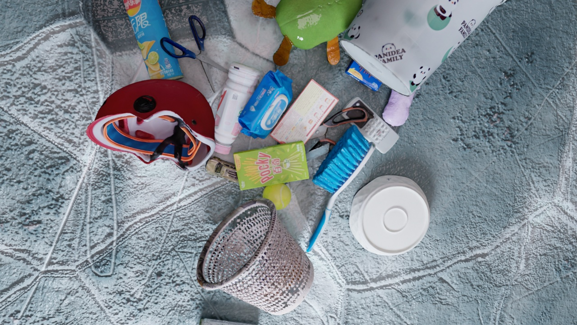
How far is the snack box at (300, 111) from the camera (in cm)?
92.1
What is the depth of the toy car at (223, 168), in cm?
93.8
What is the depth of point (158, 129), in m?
0.758
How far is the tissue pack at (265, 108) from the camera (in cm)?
89.1
